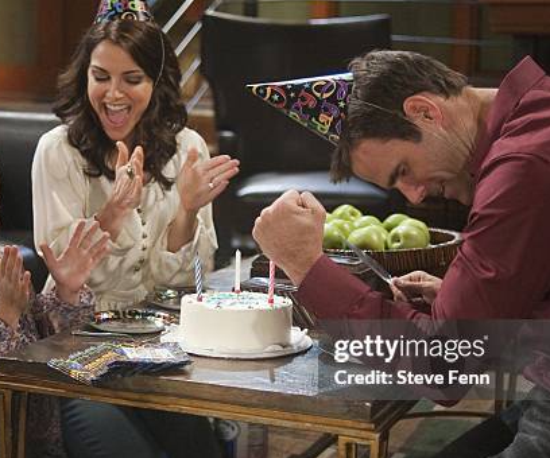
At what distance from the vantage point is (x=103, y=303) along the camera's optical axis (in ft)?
8.09

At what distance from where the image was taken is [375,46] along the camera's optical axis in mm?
4665

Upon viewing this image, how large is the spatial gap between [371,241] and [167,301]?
0.38 m

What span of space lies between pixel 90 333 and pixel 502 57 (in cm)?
552

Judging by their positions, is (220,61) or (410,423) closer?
(410,423)

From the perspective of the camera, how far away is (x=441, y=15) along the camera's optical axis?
7.17 metres

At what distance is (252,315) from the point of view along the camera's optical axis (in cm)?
183

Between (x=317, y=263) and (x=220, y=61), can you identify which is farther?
(x=220, y=61)

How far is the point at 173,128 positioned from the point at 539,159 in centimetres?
121

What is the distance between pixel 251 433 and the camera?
2.66 meters

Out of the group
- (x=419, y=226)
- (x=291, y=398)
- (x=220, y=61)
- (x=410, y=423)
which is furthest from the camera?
(x=220, y=61)

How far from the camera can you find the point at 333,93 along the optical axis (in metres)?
1.84

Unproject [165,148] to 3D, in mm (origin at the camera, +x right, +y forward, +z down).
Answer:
(-230, 2607, -168)

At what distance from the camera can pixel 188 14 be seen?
7296 mm

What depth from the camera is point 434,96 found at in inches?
68.2

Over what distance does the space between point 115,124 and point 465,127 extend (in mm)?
970

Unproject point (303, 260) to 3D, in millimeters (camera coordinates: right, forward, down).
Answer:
(41, 1763, 45)

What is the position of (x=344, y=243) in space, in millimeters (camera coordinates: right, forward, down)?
(126, 2271, 26)

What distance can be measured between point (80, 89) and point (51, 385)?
0.91m

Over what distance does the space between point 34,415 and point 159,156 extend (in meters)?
0.63

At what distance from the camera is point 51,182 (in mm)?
2462

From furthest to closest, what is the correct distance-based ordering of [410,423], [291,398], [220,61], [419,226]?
1. [220,61]
2. [410,423]
3. [419,226]
4. [291,398]

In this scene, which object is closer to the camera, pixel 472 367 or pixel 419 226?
pixel 472 367
